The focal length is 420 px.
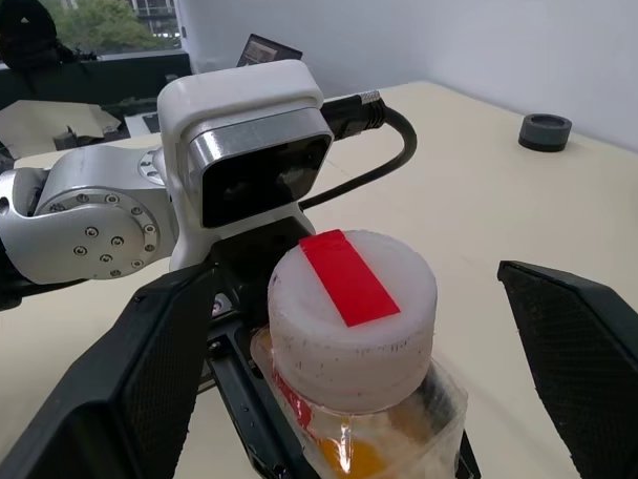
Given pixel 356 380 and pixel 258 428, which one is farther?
pixel 258 428

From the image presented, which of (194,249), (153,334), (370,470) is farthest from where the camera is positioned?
(194,249)

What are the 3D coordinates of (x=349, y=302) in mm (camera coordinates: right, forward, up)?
(7, 91, -14)

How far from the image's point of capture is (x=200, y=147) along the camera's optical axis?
10.4 cm

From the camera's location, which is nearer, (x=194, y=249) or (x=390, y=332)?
(x=390, y=332)

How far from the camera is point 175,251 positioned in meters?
0.159

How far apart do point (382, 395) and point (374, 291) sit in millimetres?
22

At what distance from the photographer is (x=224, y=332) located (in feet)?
0.483

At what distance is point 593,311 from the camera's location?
0.230ft

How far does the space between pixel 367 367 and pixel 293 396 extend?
2.6 cm

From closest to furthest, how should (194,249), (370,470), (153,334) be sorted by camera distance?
(153,334) → (370,470) → (194,249)

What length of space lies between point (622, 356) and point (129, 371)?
0.074 metres

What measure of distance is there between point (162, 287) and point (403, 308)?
0.162ft

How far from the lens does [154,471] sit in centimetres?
6.5

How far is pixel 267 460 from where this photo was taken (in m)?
0.113

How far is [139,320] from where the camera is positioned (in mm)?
69

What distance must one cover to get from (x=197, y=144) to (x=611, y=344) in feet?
0.313

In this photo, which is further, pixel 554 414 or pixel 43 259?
pixel 43 259

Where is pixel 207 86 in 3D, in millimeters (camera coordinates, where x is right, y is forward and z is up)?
(-29, 109, 40)

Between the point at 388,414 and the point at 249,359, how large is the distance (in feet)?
0.190

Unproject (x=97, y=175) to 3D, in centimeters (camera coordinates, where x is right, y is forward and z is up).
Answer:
(-9.7, 18.0, 2.8)

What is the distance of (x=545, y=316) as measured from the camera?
0.273 ft

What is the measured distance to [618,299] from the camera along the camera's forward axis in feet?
0.243
